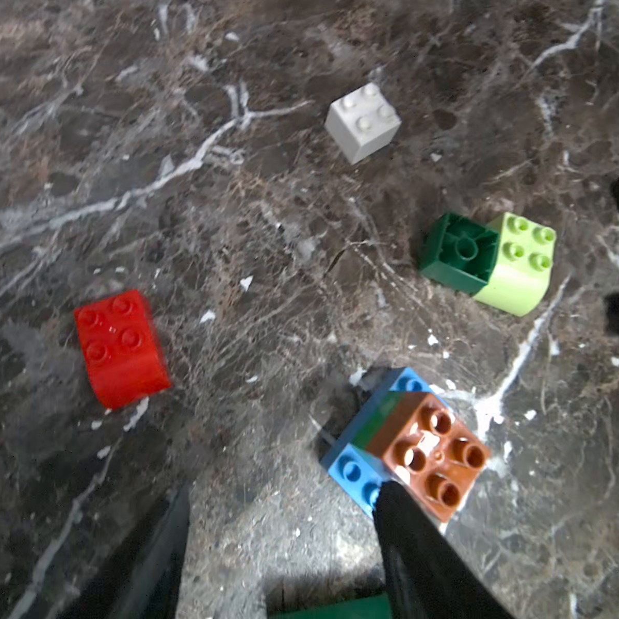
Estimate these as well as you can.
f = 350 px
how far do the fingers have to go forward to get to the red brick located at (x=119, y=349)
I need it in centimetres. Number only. 7.5
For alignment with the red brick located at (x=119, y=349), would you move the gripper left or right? left
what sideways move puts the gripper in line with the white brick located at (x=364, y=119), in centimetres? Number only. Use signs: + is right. +5.2
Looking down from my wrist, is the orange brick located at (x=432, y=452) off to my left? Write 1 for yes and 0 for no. 0
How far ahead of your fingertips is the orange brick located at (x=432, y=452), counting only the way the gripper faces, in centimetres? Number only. 2.8
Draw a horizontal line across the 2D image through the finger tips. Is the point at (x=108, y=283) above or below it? above
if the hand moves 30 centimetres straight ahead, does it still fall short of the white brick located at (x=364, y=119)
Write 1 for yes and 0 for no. 0
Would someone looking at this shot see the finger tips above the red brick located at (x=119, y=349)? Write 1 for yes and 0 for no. 0
